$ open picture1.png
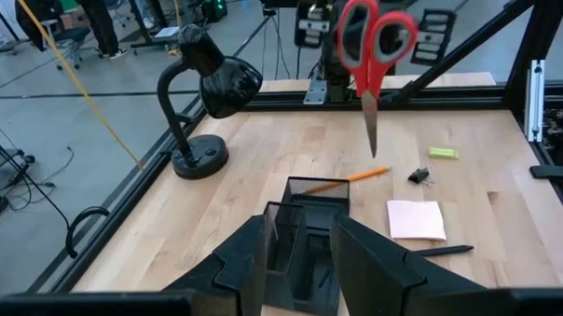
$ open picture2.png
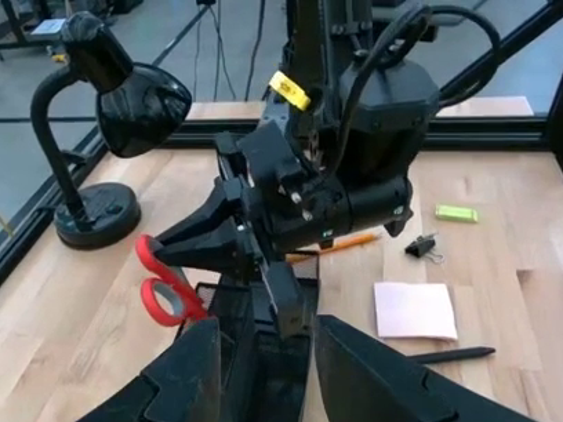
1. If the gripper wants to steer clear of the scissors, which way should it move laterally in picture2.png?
Right
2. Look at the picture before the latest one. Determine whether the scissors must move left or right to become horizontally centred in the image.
Left
